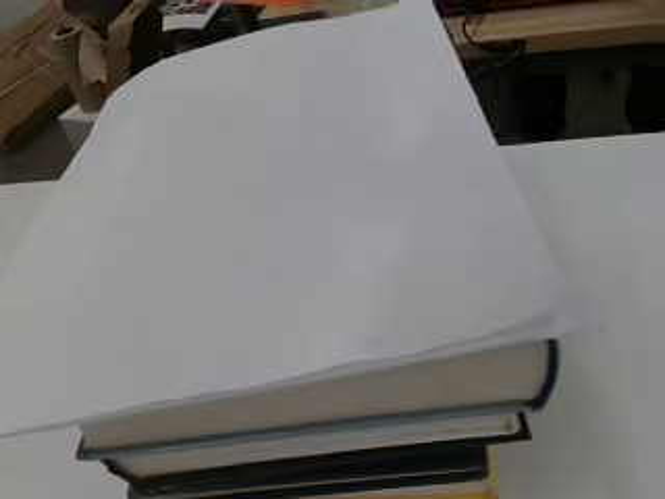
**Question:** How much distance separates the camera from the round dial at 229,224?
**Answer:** Round dial not found

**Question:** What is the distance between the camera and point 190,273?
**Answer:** Roughly 24.9 cm

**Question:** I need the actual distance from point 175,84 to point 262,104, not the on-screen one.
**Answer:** Roughly 7.5 cm

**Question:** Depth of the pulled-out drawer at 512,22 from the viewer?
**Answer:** Not in the image

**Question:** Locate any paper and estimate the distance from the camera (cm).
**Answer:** 291,227, 25.7 cm

